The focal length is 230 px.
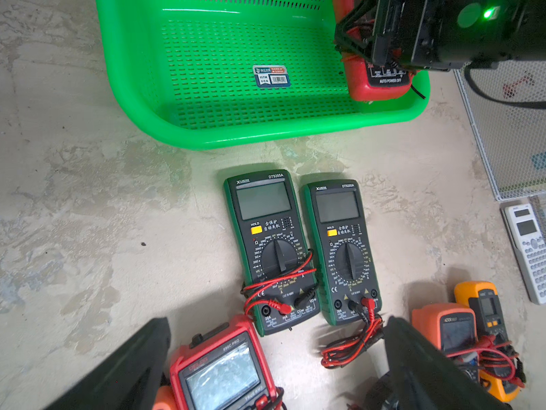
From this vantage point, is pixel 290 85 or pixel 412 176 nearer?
pixel 290 85

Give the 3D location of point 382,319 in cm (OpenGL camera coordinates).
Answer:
(14.9, -14.6, -31.0)

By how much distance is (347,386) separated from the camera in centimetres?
28.4

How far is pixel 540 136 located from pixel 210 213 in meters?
0.56

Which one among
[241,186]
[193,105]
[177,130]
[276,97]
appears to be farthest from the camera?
[276,97]

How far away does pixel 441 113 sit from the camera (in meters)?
0.44

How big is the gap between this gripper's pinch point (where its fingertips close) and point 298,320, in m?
0.17

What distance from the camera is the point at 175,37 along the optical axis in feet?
0.99

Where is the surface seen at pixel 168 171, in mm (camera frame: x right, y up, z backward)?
(-123, 38, -276)

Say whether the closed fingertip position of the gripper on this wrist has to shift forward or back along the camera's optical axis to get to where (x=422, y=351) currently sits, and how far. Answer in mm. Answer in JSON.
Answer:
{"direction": "back", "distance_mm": 19}

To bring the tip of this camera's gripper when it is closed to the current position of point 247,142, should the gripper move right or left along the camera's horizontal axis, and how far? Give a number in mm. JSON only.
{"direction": "left", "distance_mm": 28}

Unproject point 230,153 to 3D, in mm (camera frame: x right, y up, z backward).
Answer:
(-55, 63, -302)

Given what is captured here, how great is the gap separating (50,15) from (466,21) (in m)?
0.43

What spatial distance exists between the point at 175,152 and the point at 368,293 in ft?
0.95

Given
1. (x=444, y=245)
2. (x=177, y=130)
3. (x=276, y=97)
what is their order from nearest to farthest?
1. (x=177, y=130)
2. (x=276, y=97)
3. (x=444, y=245)

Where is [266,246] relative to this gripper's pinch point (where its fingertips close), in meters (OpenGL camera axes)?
(-0.010, 0.005, -0.163)

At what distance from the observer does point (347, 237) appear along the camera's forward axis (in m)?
0.29

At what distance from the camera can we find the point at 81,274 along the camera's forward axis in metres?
0.23

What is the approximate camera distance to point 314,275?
10.56 inches

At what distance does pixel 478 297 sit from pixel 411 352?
35.0cm

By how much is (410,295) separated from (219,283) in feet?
0.91

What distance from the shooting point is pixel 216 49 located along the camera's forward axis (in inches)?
12.50

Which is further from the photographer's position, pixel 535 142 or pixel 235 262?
pixel 535 142

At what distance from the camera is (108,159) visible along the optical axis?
261mm

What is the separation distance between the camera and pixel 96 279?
0.24 meters

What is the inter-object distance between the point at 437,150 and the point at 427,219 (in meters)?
0.14

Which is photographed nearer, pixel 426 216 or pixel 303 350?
pixel 303 350
